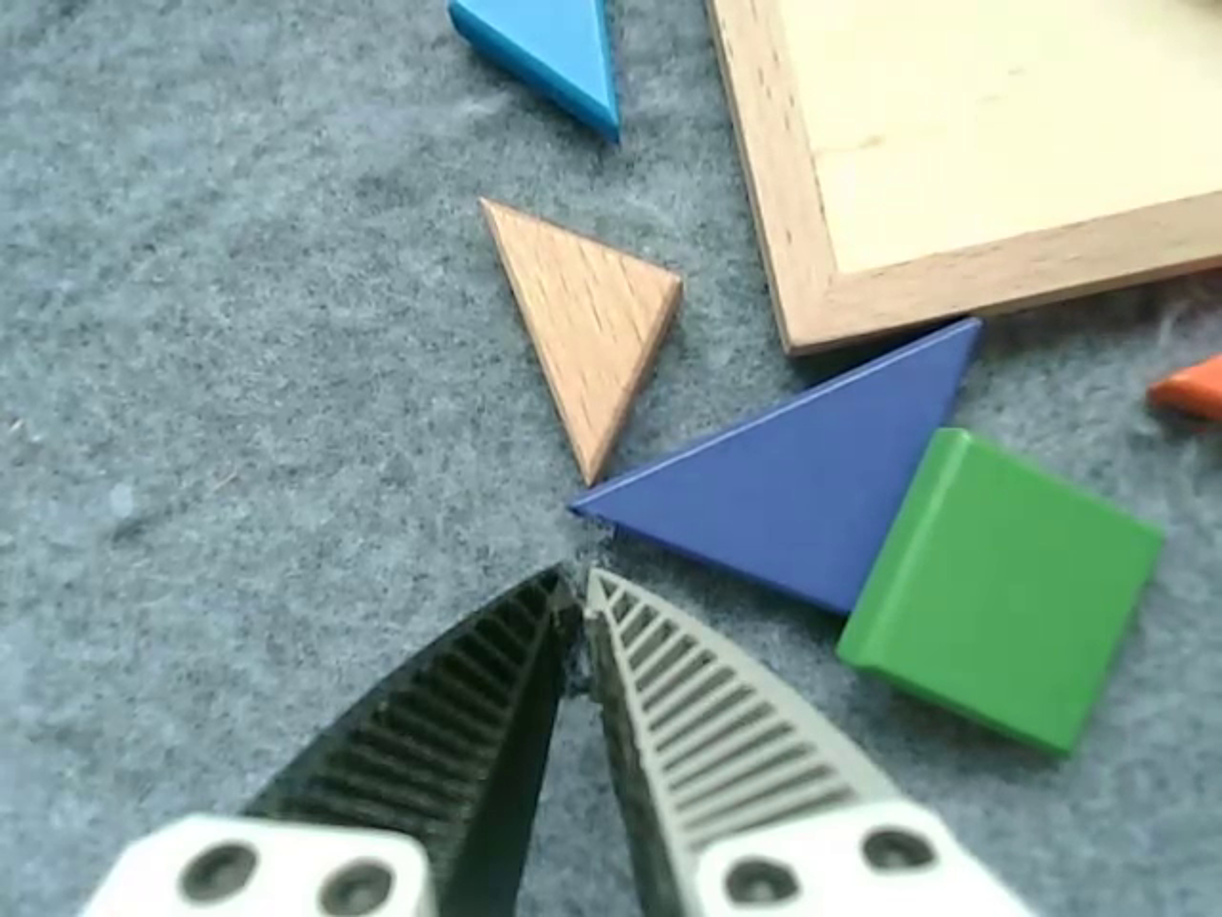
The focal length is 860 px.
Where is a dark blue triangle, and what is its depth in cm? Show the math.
Pixel: (802, 488)
Edges: (773, 411), (857, 595)
Apparent span = √((857 − 773)² + (595 − 411)²) = 202 px
Physical span ≈ 2.9 cm
Depth = focal length × physical span ÷ apparent span = 860 × 2.9 ÷ 202 = 12.3 cm
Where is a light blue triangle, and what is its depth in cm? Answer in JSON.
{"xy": [545, 46], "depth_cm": 13.6}
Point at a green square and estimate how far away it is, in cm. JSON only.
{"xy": [997, 583], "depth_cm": 11.8}
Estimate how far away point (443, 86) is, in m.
0.145
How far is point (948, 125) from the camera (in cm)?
13.4
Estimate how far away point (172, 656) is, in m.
0.141
